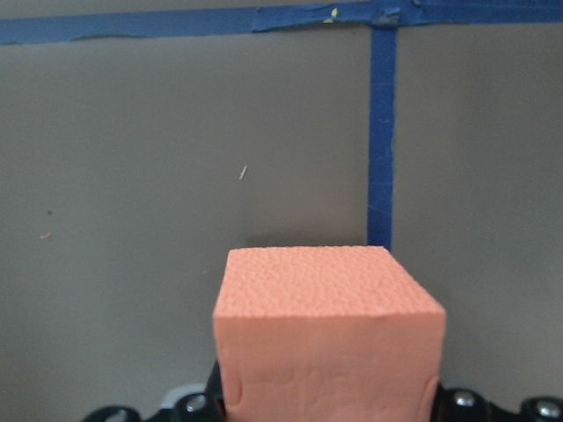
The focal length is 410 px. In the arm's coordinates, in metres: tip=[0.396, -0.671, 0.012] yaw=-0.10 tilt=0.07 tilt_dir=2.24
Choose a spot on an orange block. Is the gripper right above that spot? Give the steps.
Orange block: pixel (329, 336)
Spot straight below the gripper: (313, 359)
Error right in the picture ≈ 0.004 m
Error up in the picture ≈ 0.027 m
Picture right, in the arm's axes = (cos(yaw), sin(yaw)) = (cos(-0.10), sin(-0.10)) = (0.995, -0.100)
Picture up, in the arm's axes = (-sin(yaw), cos(yaw)) = (0.100, 0.995)
Move = error right * picture right + error up * picture up = 0.004 * (0.995, -0.100) + 0.027 * (0.100, 0.995) = (0.007, 0.026) m
Target = tip + move = (0.396, -0.671) + (0.007, 0.026) = (0.403, -0.645) m
Length of the move = sqrt(0.007^2 + 0.026^2) = 0.027 m
Lined up (within 0.02 m)? 0.027 >= 0.02, so no
